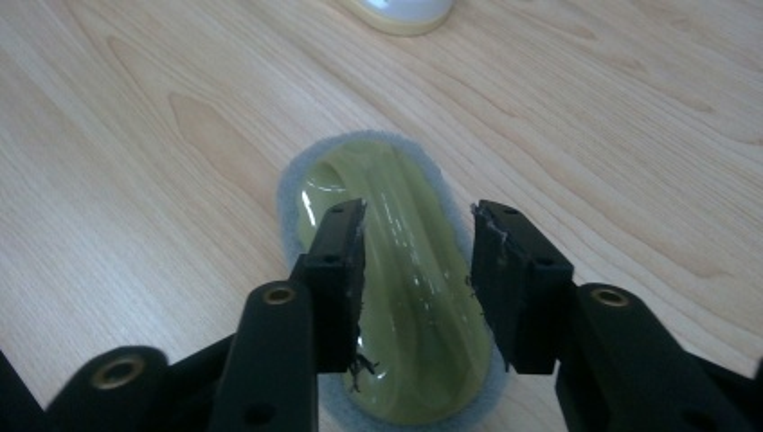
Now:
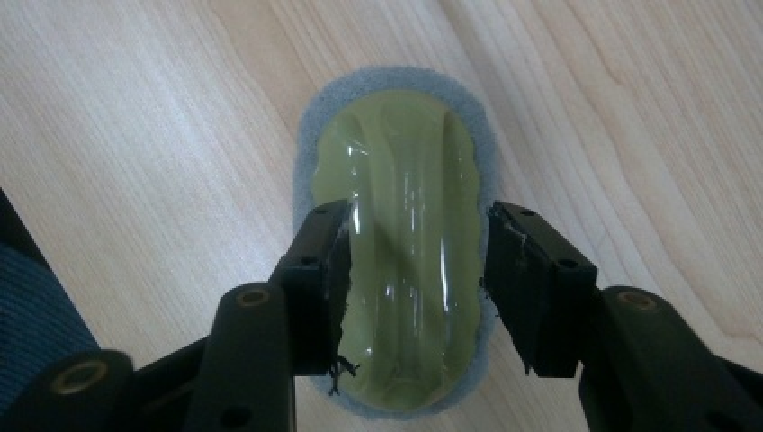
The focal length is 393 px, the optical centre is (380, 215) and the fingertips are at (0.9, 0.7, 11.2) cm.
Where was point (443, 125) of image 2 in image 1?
[394, 154]
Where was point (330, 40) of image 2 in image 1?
[287, 140]
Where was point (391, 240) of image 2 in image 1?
[385, 252]
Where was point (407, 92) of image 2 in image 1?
[361, 140]
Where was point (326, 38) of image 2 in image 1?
[284, 139]
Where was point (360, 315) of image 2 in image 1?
[373, 324]
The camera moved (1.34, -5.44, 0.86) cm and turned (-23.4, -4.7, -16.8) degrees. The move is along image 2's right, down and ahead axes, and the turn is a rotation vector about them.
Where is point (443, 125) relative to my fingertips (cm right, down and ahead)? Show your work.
In image 1: (394, 154)
Lens distortion: small
Without the rotation = (394, 154) rotated by (23.4, 4.7, 16.8) degrees = (478, -18)
Disparity in y = -18 - 125 = -143 px
Pixels from centre = -18 - 215 = -233 px
Depth = (focal length × move down - pixels from centre × move ahead) / disparity = (393 × (-5.44) - (-233) × 0.86) / (-143) = (-2137.92 - (-200.38)) / (-143) = -1937.54 / (-143) = 13.5 cm
Right of the camera = (x - centre x) × depth / focal length = (443 - 380) × 13.5 / 393 = 2.2 cm
Down from the camera = (y - centre y) × depth / focal length = (125 - 215) × 13.5 / 393 = -3.1 cm
Offset = (right, down, depth) - fingertips = (2.2, -3.1, 13.5) - (0.9, 0.7, 11.2) = (1.3, -3.8, 2.3) cm
Between the fingers? no
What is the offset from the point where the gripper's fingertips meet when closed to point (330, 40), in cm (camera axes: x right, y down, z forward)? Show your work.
In image 1: (287, 140)
Lens distortion: small
Without the rotation = (287, 140) rotated by (23.4, 4.7, 16.8) degrees = (362, -73)
Disparity in y = -73 - 40 = -113 px
Pixels from centre = -73 - 215 = -288 px
Depth = (focal length × move down - pixels from centre × move ahead) / disparity = (393 × (-5.44) - (-288) × 0.86) / (-113) = (-2137.92 - (-247.68)) / (-113) = -1890.24 / (-113) = 16.7 cm
Right of the camera = (x - centre x) × depth / focal length = (330 - 380) × 16.7 / 393 = -2.1 cm
Down from the camera = (y - centre y) × depth / focal length = (40 - 215) × 16.7 / 393 = -7.4 cm
Offset = (right, down, depth) - fingertips = (-2.1, -7.4, 16.7) - (0.9, 0.7, 11.2) = (-3.0, -8.1, 5.5) cm
Between the fingers? no
